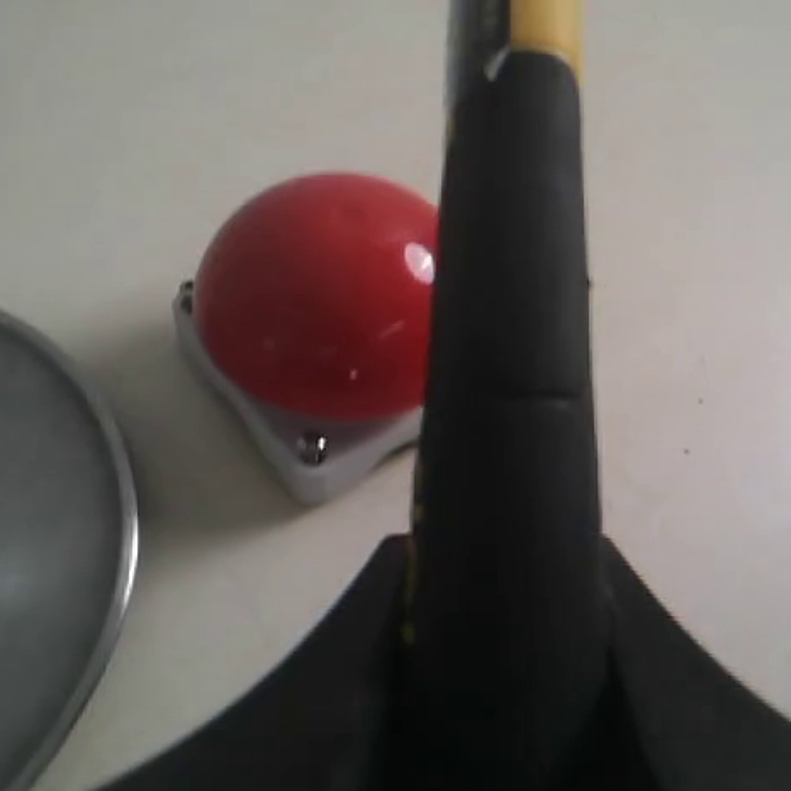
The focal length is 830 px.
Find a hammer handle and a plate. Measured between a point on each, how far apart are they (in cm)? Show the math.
Hammer handle: pixel (506, 340), depth ≈ 8.6 cm
Plate: pixel (117, 511), depth ≈ 24.2 cm
Difference across the image ≈ 11.8 cm
Depth difference = 24.2 - 8.6 = 15.6 cm
Distance = √(difference across the image² + depth difference²) = √(11.8² + 15.6²) = 19.6 cm
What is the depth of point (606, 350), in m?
0.317
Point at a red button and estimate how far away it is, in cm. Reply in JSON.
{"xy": [314, 289], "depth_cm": 22.1}
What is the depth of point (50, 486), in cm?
25.1
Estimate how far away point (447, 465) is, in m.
0.083
